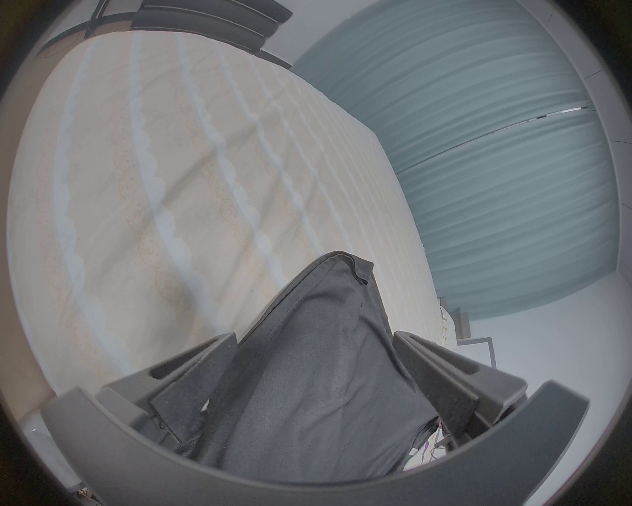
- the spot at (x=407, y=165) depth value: 122 centimeters
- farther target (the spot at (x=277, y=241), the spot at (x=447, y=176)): the spot at (x=447, y=176)
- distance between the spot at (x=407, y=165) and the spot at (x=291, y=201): 145 centimeters
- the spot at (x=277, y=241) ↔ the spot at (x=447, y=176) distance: 154 centimeters
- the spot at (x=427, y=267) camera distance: 105 centimeters
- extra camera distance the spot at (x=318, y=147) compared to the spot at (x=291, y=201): 10 centimeters
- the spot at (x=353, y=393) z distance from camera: 20 centimeters
